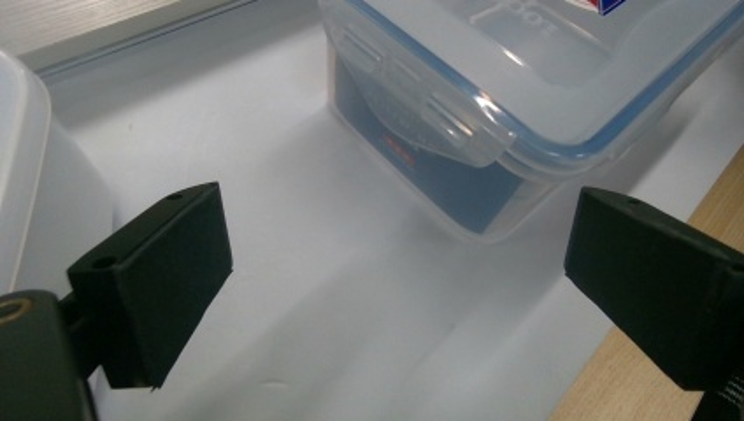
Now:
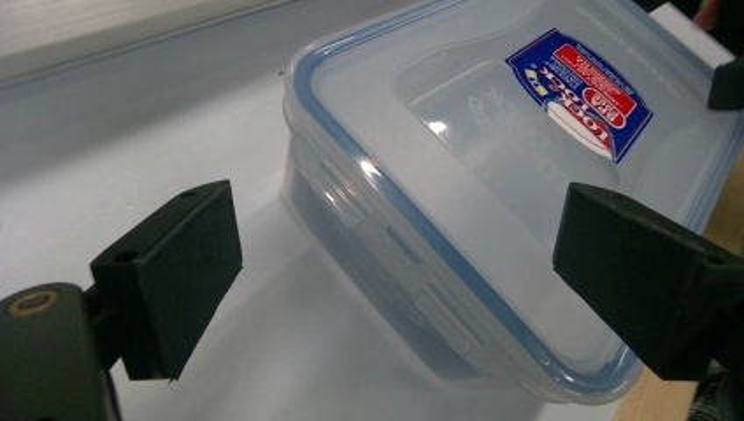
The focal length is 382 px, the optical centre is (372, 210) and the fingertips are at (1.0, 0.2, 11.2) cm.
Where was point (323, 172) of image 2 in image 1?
[350, 35]
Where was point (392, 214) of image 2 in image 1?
[396, 47]
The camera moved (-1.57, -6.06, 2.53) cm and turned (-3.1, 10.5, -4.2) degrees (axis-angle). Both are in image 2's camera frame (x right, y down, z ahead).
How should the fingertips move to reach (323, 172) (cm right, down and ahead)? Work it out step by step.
In image 1: (350, 35)
Lens distortion: small
Without the rotation = (350, 35) rotated by (3.1, -10.5, 4.2) degrees = (291, 1)
Parallax in y = 1 − 172 = -171 px
Pixels from centre = 1 − 210 = -209 px
Depth = (focal length × move down − pixels from centre × move ahead) / parallax = (382 × (-6.06) − (-209) × 2.53) / (-171) = (-2314.92 − (-528.77)) / (-171) = -1786.15 / (-171) = 10.4 cm
Right of the camera = (x − centre x) × depth / focal length = (323 − 372) × 10.4 / 382 = -1.3 cm
Down from the camera = (y − centre y) × depth / focal length = (172 − 210) × 10.4 / 382 = -1.0 cm
From the fingertips = (right, down, depth) − fingertips = (-1.3, -1.0, 10.4) − (1.0, 0.2, 11.2) = (-2.3, -1.2, -0.8) cm
Is that point where the fingertips would close? maybe
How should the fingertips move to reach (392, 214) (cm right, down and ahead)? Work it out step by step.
In image 1: (396, 47)
Lens distortion: small
Without the rotation = (396, 47) rotated by (3.1, -10.5, 4.2) degrees = (339, 21)
Parallax in y = 21 − 214 = -193 px
Pixels from centre = 21 − 210 = -189 px
Depth = (focal length × move down − pixels from centre × move ahead) / parallax = (382 × (-6.06) − (-189) × 2.53) / (-193) = (-2314.92 − (-478.17)) / (-193) = -1836.75 / (-193) = 9.5 cm
Right of the camera = (x − centre x) × depth / focal length = (392 − 372) × 9.5 / 382 = 0.5 cm
Down from the camera = (y − centre y) × depth / focal length = (214 − 210) × 9.5 / 382 = 0.1 cm
From the fingertips = (right, down, depth) − fingertips = (0.5, 0.1, 9.5) − (1.0, 0.2, 11.2) = (-0.5, -0.1, -1.7) cm
Is that point where the fingertips would close? yes
